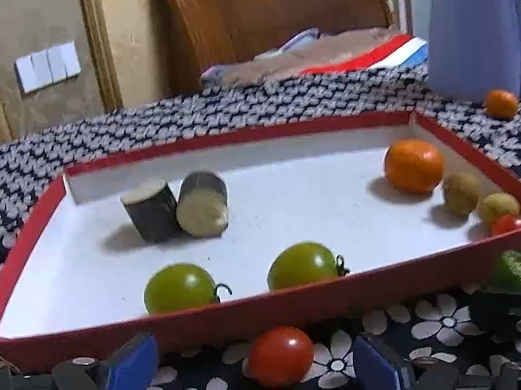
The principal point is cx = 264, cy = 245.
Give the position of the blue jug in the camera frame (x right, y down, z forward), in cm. (30.5, -29.4, 44.1)
